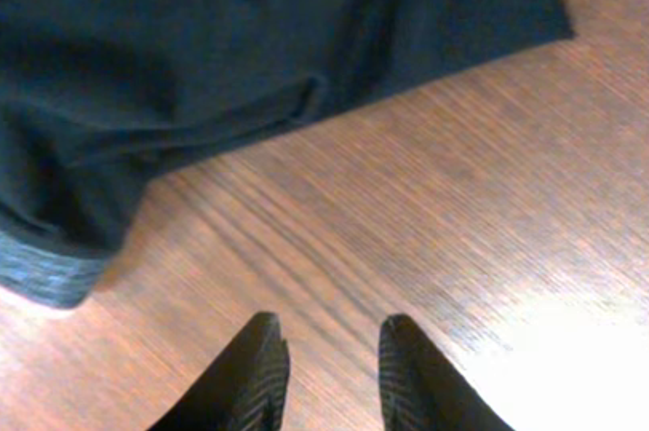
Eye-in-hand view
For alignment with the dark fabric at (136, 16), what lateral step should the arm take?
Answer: Left: 72 millimetres.
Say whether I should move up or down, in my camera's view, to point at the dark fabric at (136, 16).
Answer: Up.
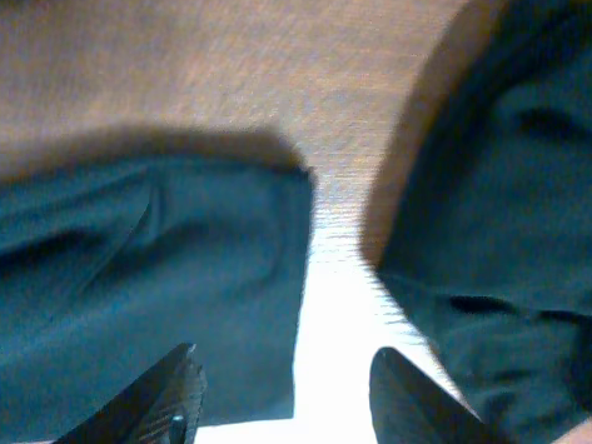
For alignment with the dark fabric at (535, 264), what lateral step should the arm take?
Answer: Right: 104 millimetres.
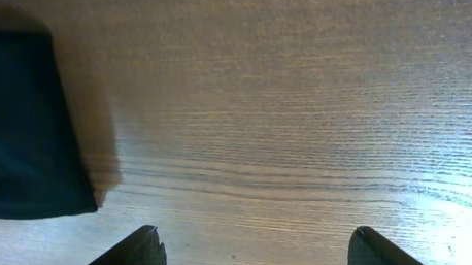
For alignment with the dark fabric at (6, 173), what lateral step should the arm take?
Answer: Left: 211 millimetres.
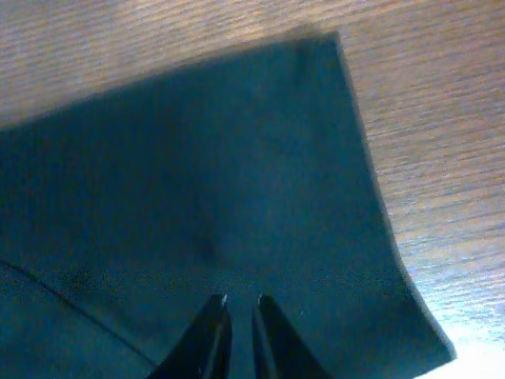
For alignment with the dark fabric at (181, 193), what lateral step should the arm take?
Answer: Left: 23 millimetres.
